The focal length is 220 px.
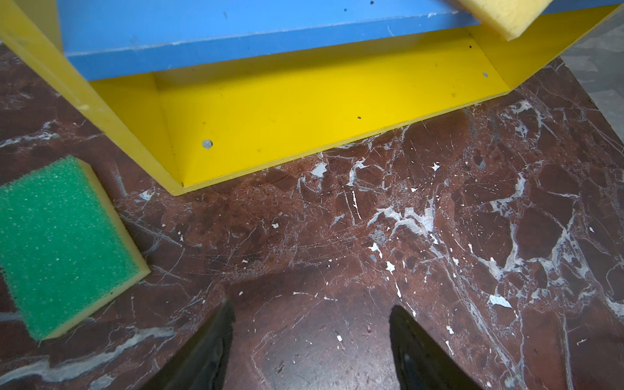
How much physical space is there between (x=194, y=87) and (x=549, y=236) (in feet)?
1.546

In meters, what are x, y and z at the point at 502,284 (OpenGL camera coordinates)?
(0.221, -0.097, -0.251)

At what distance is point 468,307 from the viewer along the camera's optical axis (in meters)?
0.234

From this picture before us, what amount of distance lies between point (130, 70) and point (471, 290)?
1.084 feet

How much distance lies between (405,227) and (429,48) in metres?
0.274

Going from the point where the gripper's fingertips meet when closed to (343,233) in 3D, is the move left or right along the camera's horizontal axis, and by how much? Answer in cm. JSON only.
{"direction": "right", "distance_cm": 3.5}

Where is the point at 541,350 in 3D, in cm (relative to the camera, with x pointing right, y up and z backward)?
(24.8, -15.7, -23.5)

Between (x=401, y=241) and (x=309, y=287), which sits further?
(x=401, y=241)

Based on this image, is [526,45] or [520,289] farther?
[526,45]

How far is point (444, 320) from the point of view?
225 mm

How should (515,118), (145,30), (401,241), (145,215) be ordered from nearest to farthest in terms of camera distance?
1. (145,30)
2. (145,215)
3. (401,241)
4. (515,118)

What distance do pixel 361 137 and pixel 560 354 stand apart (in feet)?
1.025

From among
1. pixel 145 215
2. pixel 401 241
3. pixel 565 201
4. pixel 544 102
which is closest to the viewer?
pixel 145 215

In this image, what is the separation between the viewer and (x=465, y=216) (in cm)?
27.1

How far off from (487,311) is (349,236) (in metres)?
0.170

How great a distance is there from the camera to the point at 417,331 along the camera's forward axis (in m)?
0.075

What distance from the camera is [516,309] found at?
0.802 ft

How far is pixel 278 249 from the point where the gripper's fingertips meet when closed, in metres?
0.125

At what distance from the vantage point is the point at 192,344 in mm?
71

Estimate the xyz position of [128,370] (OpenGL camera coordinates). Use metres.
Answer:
(-0.139, -0.126, -0.166)

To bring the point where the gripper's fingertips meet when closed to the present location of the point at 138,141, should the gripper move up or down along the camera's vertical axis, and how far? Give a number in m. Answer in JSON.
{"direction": "up", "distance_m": 0.081}

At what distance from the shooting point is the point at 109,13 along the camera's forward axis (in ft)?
0.305

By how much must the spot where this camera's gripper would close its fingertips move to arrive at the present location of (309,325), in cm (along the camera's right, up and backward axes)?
(0.0, -6.1, -10.6)

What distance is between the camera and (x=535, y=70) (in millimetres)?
319

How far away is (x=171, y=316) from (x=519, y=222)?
406mm

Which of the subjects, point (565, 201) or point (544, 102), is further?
point (544, 102)

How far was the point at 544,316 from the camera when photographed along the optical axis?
0.249 meters
